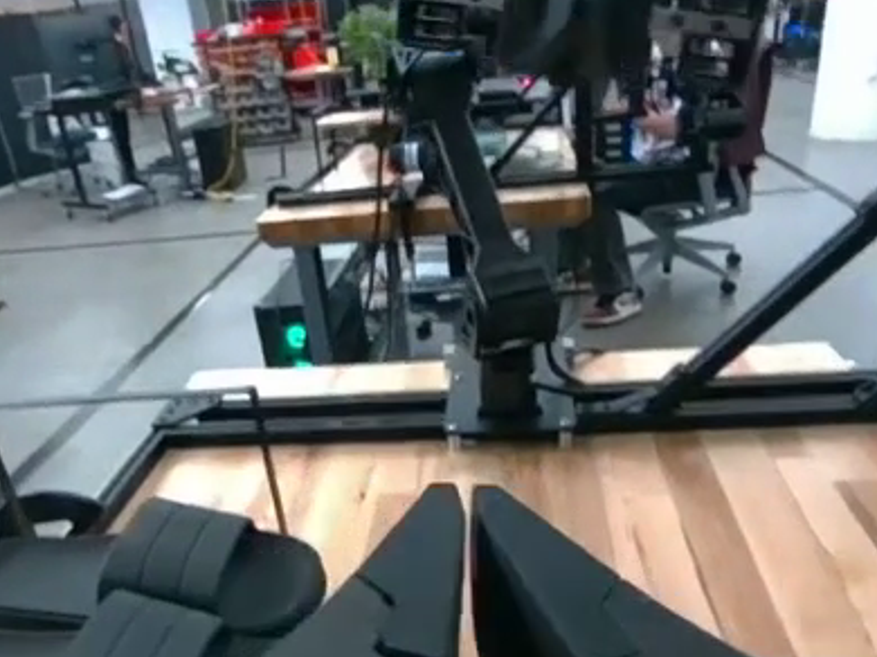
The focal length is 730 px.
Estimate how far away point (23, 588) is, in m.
0.476
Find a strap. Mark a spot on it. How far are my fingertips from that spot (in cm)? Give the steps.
Where the fingertips would meet: at (477, 522), depth ≈ 11.0 cm
Strap: at (167, 561), depth ≈ 44.6 cm
Ahead = object depth - fingertip depth = 44.6 - 11.0 = 33.6 cm
Right of the fingertips ≈ -15.9 cm
Down from the fingertips ≈ 8.3 cm
Straight-line distance = sqrt(ahead^2 + right^2 + down^2) = sqrt(33.6^2 + (-15.9)^2 + 8.3^2) = 38.1 cm
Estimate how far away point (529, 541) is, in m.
0.085
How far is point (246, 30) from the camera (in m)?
5.370
